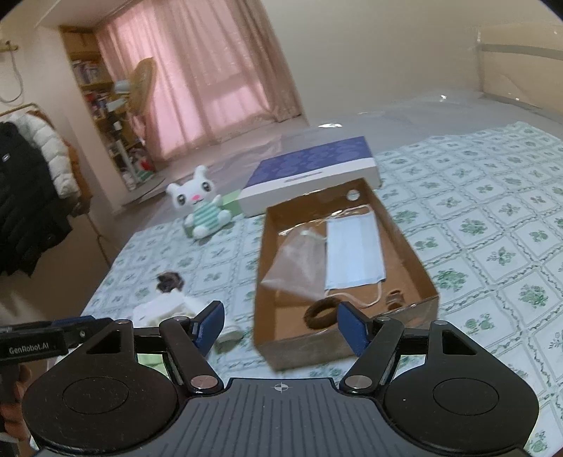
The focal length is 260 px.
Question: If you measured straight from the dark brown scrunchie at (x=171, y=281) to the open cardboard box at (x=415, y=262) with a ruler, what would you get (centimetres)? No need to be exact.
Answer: approx. 46 centimeters

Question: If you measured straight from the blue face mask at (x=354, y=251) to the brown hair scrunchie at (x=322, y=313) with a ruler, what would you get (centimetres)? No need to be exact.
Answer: approx. 13 centimeters

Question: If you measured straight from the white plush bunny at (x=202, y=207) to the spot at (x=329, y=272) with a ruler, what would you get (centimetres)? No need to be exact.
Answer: approx. 39 centimeters

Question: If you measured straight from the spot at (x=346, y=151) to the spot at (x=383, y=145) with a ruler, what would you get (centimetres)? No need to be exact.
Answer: approx. 21 centimeters

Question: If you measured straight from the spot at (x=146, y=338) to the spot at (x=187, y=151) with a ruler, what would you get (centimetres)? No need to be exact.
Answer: approx. 237 centimeters

